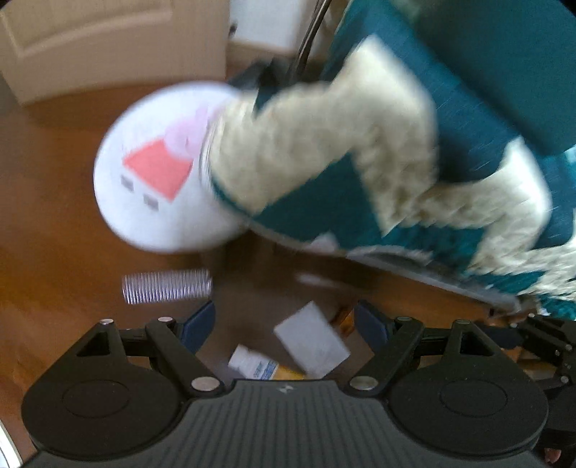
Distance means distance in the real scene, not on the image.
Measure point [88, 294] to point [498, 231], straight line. roughly 61 cm
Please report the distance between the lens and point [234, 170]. I'd say 20 cm.
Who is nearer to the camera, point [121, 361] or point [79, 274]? Point [121, 361].
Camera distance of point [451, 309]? Roughly 53 cm from the viewpoint.
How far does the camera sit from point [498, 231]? I'd estimate 19 cm.
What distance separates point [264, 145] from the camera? 18 cm or so.
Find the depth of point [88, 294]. It's about 40 cm away.
